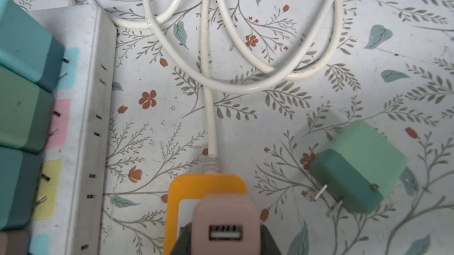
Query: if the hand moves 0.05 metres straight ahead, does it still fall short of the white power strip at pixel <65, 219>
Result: No
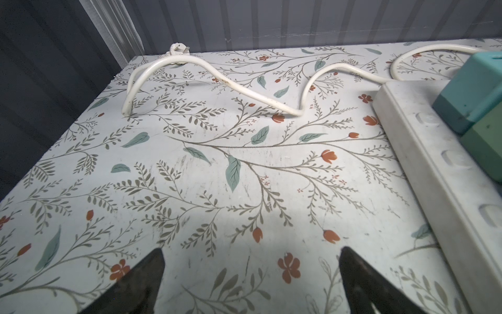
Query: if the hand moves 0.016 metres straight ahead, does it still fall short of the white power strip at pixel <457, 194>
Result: Yes
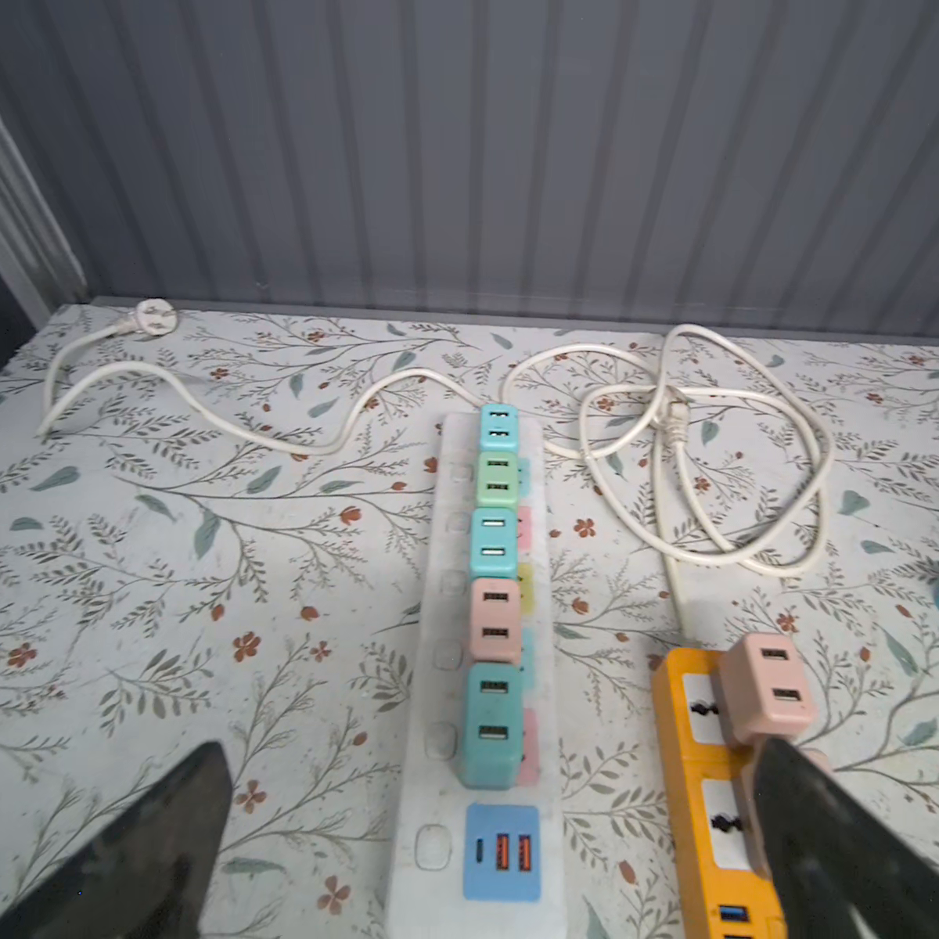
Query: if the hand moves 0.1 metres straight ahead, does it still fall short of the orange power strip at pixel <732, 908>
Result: No
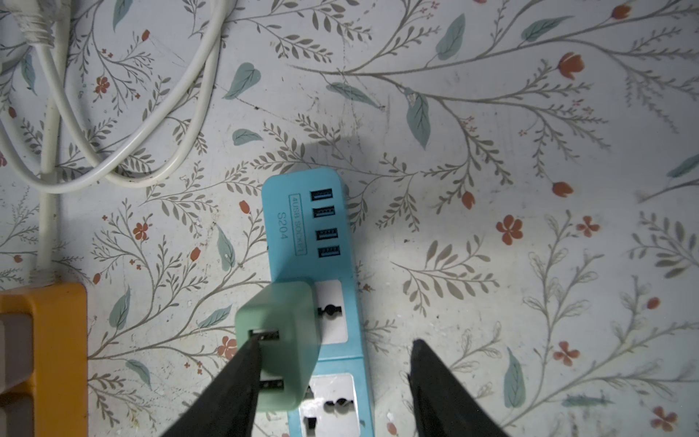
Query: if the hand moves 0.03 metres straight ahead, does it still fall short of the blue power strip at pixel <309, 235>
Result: Yes
